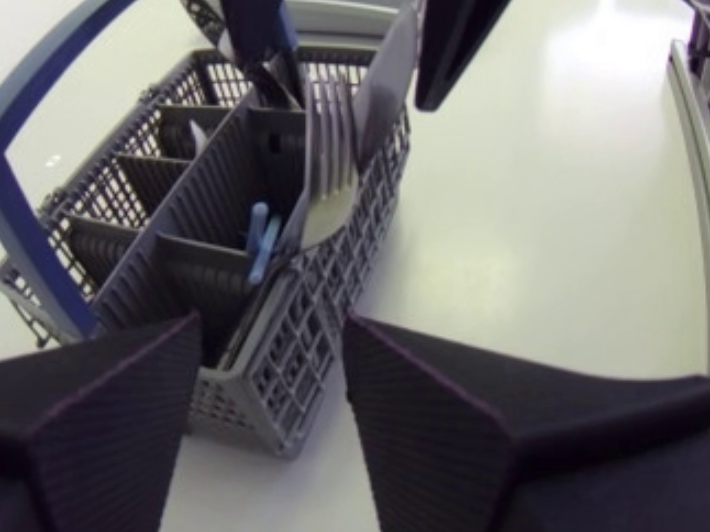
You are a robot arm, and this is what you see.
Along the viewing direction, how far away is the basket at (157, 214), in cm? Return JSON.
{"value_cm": 21.7}
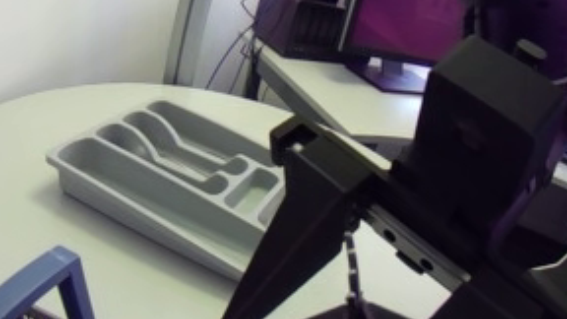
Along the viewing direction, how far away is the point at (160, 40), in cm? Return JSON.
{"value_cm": 127.6}
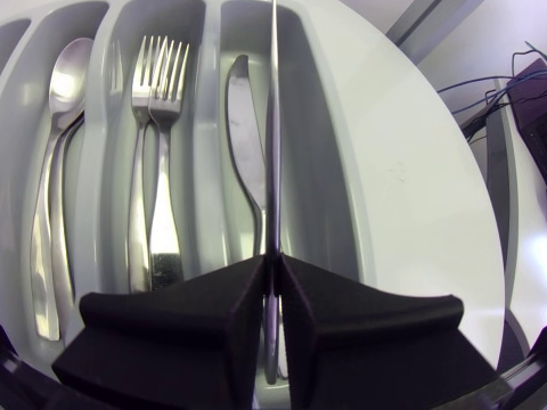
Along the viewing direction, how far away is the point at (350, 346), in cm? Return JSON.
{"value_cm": 4.0}
